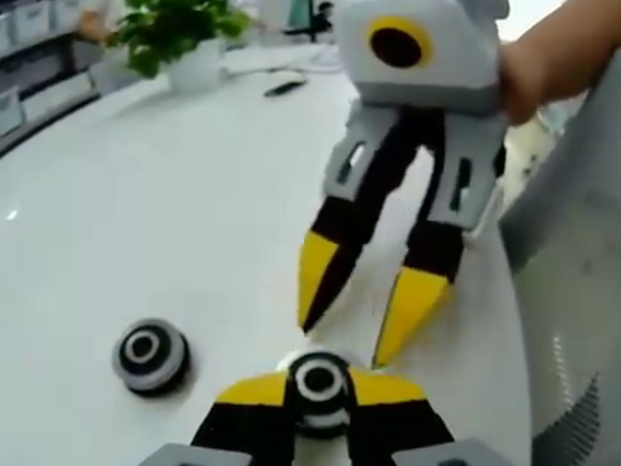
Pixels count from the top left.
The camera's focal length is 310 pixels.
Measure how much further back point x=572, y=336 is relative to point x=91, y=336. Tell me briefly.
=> by 0.780 meters
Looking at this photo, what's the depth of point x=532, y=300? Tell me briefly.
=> Close to 1.133 meters.
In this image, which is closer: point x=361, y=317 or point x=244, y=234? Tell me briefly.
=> Point x=361, y=317.
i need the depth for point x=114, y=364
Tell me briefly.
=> Around 0.126 meters.
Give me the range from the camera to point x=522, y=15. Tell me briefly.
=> 3.057 meters, roughly.
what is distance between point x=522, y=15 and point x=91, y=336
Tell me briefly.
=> Just about 5.634 meters.
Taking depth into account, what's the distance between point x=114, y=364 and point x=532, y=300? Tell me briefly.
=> Roughly 1.521 meters in a straight line.
